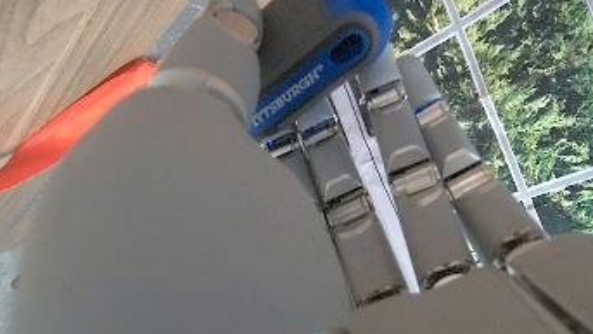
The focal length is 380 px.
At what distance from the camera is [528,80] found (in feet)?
1.348

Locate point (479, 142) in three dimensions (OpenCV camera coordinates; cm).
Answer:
(22.4, -2.6, 45.2)

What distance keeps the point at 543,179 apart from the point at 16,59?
19.37 inches

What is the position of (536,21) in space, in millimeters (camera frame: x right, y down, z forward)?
(257, -141, 398)

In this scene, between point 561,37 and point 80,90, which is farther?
point 561,37

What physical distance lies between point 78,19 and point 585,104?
17.98 inches

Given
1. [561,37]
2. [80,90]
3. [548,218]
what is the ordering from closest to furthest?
[80,90], [561,37], [548,218]

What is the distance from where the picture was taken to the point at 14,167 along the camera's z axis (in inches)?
15.09

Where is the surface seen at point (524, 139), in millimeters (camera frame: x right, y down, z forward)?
(264, -29, 425)

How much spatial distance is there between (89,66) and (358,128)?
33.1 cm

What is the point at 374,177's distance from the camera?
539 millimetres

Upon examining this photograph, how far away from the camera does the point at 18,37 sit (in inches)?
9.71

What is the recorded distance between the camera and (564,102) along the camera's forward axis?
395 mm

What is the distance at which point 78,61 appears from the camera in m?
0.305

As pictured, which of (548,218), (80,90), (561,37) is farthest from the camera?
(548,218)

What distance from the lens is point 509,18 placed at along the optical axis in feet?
1.358

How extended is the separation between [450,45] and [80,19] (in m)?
0.375

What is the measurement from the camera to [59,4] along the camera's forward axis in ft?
0.780

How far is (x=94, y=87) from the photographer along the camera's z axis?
14.00 inches

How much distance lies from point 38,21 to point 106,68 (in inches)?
3.67

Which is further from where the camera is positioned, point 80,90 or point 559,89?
point 559,89

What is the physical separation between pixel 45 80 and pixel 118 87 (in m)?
0.064
